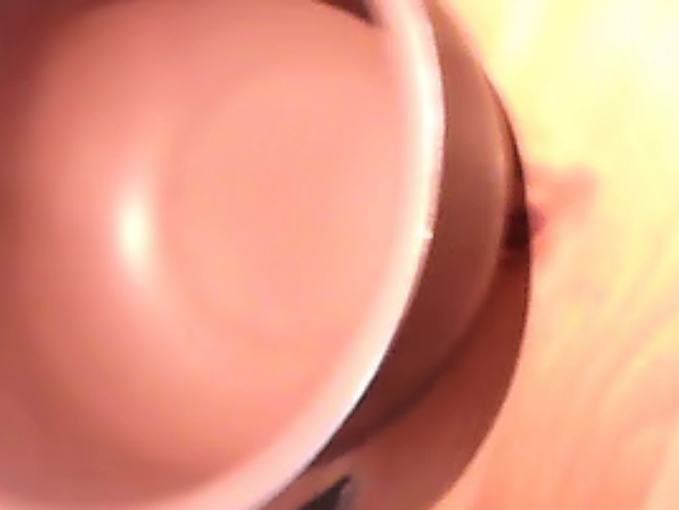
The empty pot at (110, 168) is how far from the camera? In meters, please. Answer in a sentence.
I'd estimate 0.378 meters.

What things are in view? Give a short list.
A round empty vessel, a wooden surface

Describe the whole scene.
A round, smooth vessel with a pale rim fills much of the view, and its inside looks empty. It sits over a light wood-grained surface, with a shadow beside it. The picture is blurry and has a warm pinkish tint.

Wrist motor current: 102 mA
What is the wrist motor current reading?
The wrist motor current is 102 mA.

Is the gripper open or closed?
Can't tell from this view

